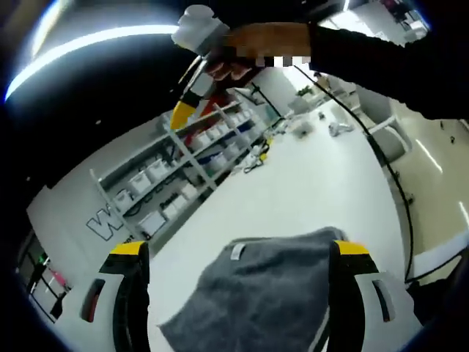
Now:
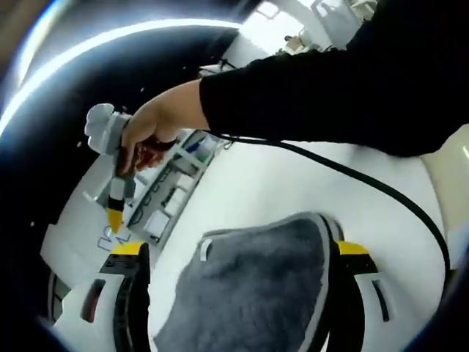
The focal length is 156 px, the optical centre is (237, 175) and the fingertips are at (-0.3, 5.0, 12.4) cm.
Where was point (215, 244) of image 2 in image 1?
[249, 247]
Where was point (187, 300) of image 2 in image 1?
[209, 292]
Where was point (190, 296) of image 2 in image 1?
[212, 289]
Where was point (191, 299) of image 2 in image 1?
[213, 292]
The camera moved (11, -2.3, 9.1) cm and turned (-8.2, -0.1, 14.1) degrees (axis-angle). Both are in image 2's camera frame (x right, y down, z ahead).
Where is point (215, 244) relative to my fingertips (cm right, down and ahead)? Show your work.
In image 1: (249, 247)
Lens distortion: too large to triangulate
Depth ≈ 28.9 cm
Right of the camera ≈ -4.3 cm
Down from the camera ≈ 13.8 cm
From the fingertips = (right, down, depth) − fingertips = (-4.3, 13.8, 28.9) − (-0.3, 5.0, 12.4) = (-4.0, 8.8, 16.5) cm
Would closing now pinch that exact spot? no
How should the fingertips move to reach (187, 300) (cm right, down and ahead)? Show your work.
In image 1: (209, 292)
Lens distortion: too large to triangulate
Depth ≈ 22.9 cm
Right of the camera ≈ -10.0 cm
Down from the camera ≈ 25.3 cm
From the fingertips = (right, down, depth) − fingertips = (-10.0, 25.3, 22.9) − (-0.3, 5.0, 12.4) = (-9.7, 20.3, 10.5) cm
Would closing now pinch that exact spot? no
